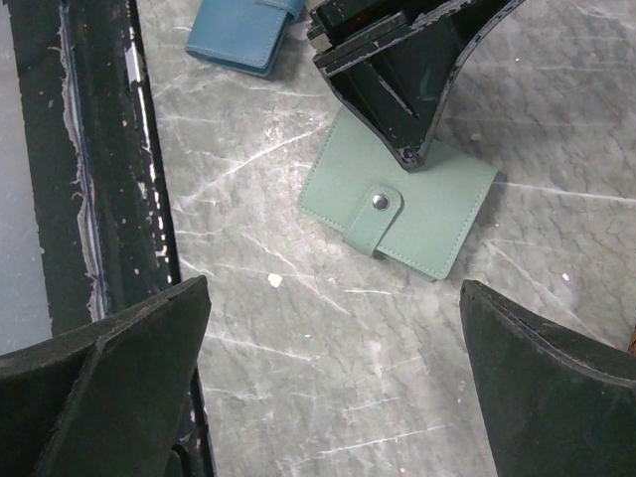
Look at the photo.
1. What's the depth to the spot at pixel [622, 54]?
I'd say 23.7 centimetres.
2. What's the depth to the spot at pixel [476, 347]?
I'd say 12.7 centimetres.
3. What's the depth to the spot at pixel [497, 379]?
I'd say 10.8 centimetres.
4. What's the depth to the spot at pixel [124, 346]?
I'd say 9.9 centimetres.
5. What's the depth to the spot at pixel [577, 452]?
I'd say 7.0 centimetres.
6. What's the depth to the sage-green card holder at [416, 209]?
I'd say 25.7 centimetres.
